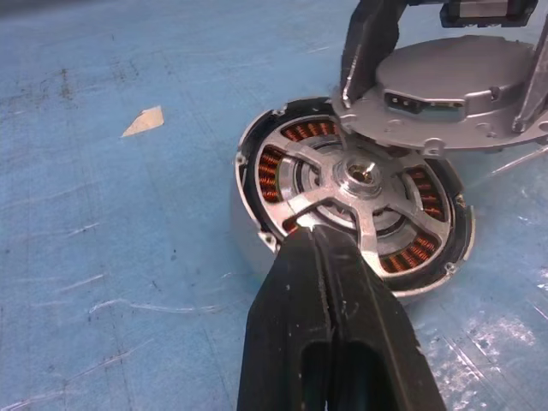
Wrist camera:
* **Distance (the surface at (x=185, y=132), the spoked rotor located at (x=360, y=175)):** 0.126 m.
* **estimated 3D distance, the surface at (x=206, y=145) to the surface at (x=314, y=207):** 0.100 m.
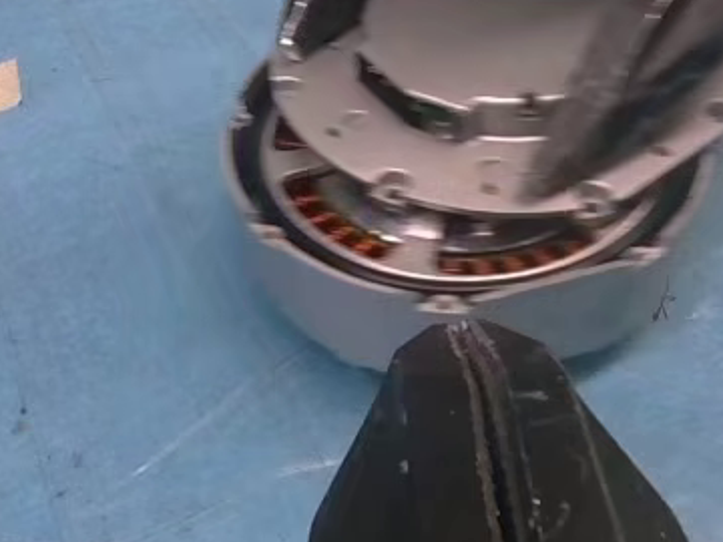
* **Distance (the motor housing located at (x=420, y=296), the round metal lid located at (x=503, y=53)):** 0.048 m.
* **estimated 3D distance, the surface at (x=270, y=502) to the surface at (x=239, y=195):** 0.056 m.
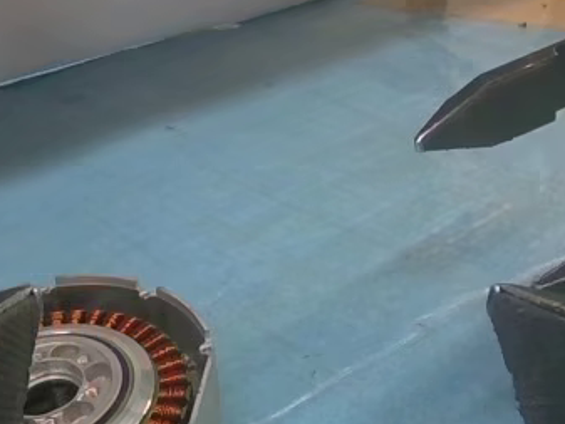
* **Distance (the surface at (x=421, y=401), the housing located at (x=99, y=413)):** 0.092 m.
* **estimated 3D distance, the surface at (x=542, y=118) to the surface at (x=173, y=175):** 0.189 m.
